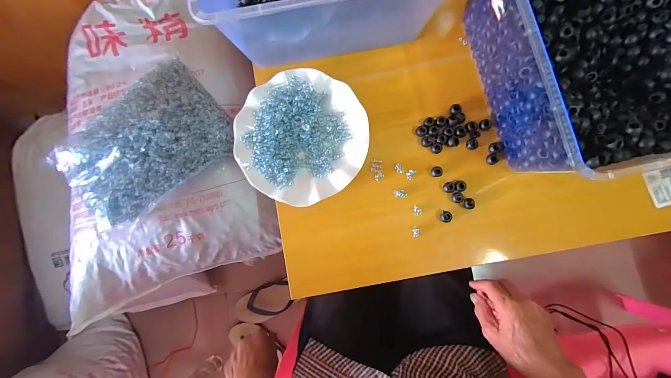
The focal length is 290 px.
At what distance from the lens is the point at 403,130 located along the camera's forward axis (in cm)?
41.5

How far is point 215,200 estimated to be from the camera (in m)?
0.491

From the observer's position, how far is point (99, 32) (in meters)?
0.536

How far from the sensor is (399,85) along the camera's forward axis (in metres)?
0.418

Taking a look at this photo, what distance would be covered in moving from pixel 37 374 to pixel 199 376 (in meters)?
0.352

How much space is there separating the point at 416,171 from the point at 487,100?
0.142 m

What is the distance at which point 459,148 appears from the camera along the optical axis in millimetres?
402

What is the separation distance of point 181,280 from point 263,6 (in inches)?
31.00

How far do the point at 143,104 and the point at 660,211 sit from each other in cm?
76.2

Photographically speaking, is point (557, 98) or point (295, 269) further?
point (295, 269)

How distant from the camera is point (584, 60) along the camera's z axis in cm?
32.0

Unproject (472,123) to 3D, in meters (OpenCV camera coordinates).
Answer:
(0.193, -0.093, 0.403)

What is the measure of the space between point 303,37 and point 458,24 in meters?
0.226

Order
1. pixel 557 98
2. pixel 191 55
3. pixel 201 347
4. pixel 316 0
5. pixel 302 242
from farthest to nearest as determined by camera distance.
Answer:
1. pixel 201 347
2. pixel 191 55
3. pixel 302 242
4. pixel 316 0
5. pixel 557 98

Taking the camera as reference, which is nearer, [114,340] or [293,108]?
[293,108]

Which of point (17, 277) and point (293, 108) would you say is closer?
point (293, 108)

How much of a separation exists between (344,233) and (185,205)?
0.906 ft

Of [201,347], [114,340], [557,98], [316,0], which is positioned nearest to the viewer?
[557,98]

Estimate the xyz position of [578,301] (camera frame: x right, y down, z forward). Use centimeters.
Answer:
(71.5, 32.9, 84.1)

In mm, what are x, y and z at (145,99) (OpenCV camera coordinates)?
(-300, -142, 453)

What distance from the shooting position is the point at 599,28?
1.014 feet

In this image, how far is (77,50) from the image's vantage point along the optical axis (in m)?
0.536

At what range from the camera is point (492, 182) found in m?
0.395
